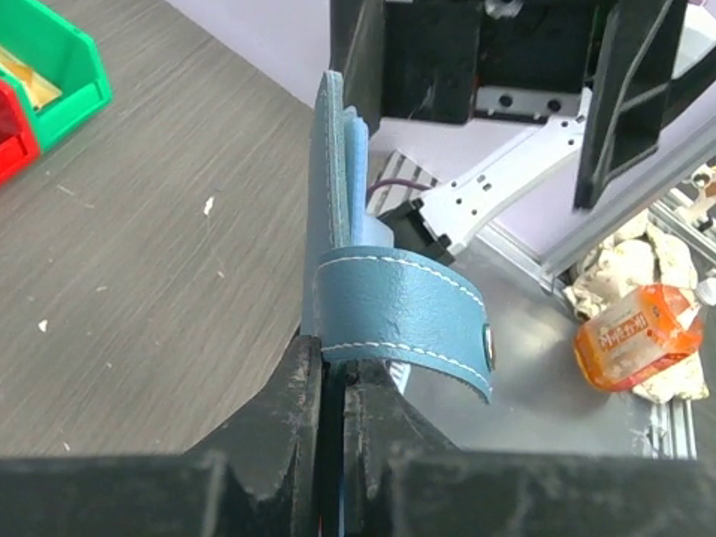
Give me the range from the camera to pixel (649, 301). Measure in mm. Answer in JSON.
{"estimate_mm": 823}
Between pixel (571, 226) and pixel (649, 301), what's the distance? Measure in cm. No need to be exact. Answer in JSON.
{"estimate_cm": 18}
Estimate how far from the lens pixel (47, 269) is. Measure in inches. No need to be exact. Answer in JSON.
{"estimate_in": 22}
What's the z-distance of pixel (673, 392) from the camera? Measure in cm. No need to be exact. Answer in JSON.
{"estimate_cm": 94}
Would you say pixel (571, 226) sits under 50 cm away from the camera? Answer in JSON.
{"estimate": false}
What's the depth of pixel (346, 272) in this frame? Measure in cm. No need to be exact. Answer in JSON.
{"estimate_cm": 13}
